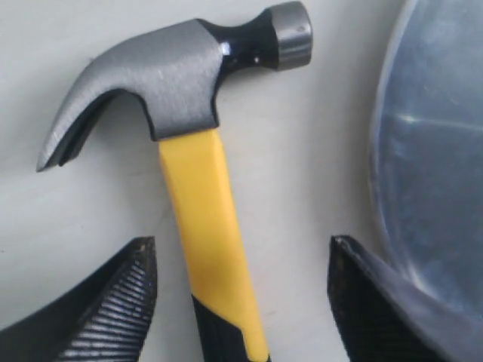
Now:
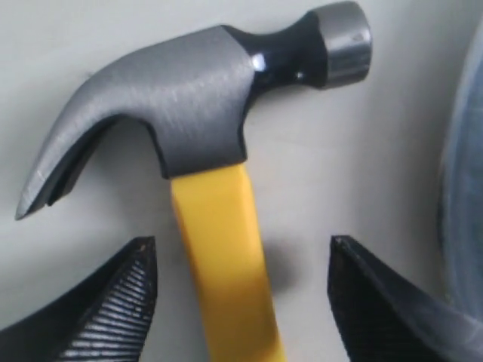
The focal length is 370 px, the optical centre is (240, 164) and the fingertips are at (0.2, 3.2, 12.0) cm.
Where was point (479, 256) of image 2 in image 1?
[406, 209]
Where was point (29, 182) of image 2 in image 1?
[47, 141]
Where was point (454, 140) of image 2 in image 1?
[380, 107]
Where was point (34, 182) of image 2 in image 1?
[51, 141]
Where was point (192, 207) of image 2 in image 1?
[176, 163]
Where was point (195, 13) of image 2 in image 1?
[176, 10]
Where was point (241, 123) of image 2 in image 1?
[214, 96]
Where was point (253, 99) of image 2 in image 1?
[223, 78]
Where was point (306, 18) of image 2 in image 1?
[263, 14]
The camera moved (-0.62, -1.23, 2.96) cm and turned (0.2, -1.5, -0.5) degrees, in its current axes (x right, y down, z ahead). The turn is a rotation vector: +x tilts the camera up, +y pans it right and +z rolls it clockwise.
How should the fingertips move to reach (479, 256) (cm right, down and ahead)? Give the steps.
In image 1: (406, 209)
Lens distortion: small
Without the rotation = (406, 209) rotated by (-0.2, 1.5, 0.5) degrees = (417, 212)
Shift in x = 417 − 479 = -62 px
Pixels from centre = 417 − 240 = 177 px
Depth = (focal length × move right − pixels from centre × move ahead) / shift = (370 × (-0.62) − 177 × 2.96) / (-62) = (-229.4 − 523.92) / (-62) = -753.32 / (-62) = 12.2 cm
Right of the camera = (x − centre x) × depth / focal length = (479 − 240) × 12.2 / 370 = 7.9 cm
Down from the camera = (y − centre y) × depth / focal length = (256 − 164) × 12.2 / 370 = 3.0 cm
From the fingertips = (right, down, depth) − fingertips = (7.9, 3.0, 12.2) − (0.2, 3.2, 12.0) = (7.7, -0.2, 0.2) cm
Would the fingertips close on that exact spot? no
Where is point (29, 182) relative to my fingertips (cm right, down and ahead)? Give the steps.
In image 1: (47, 141)
Lens distortion: small
Without the rotation = (47, 141) rotated by (-0.2, 1.5, 0.5) degrees = (59, 141)
Shift in y = 141 − 182 = -41 px
Pixels from centre = 141 − 164 = -23 px
Depth = (focal length × move down − pixels from centre × move ahead) / shift = (370 × (-1.23) − (-23) × 2.96) / (-41) = (-455.1 − (-68.08)) / (-41) = -387.02 / (-41) = 9.4 cm
Right of the camera = (x − centre x) × depth / focal length = (29 − 240) × 9.4 / 370 = -5.4 cm
Down from the camera = (y − centre y) × depth / focal length = (182 − 164) × 9.4 / 370 = 0.5 cm
From the fingertips = (right, down, depth) − fingertips = (-5.4, 0.5, 9.4) − (0.2, 3.2, 12.0) = (-5.6, -2.7, -2.6) cm
Would the fingertips close on that exact spot? no
